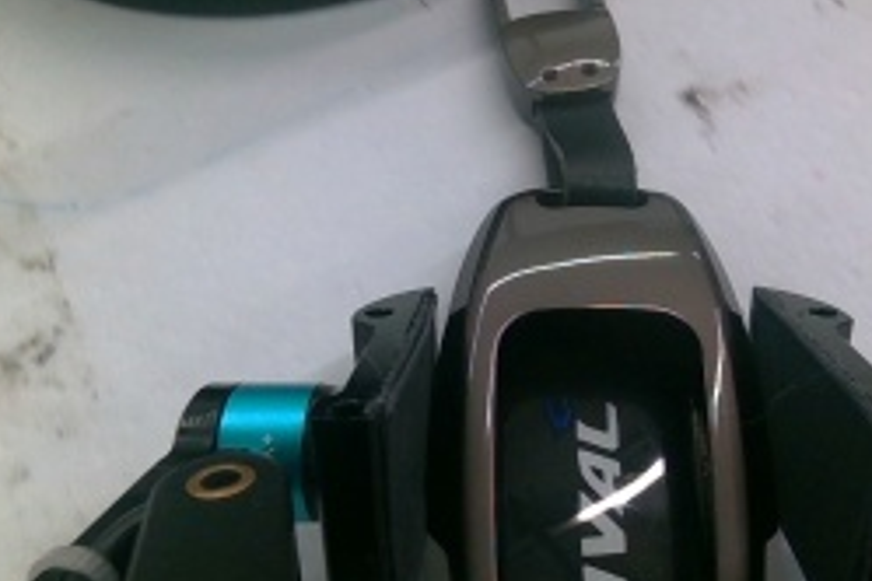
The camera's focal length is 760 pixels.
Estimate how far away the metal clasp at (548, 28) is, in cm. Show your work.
Real size ≈ 1.9 cm
Opposite edges: (501, 41), (606, 14)
Size in pixels = √((606 − 501)² + (41 − 14)²) = 108 px
Depth = focal length × real size ÷ size in pixels = 760 × 1.9 ÷ 108 = 13.4 cm
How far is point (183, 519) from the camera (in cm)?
6.1
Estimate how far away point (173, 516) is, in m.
0.061
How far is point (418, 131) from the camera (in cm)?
13.5
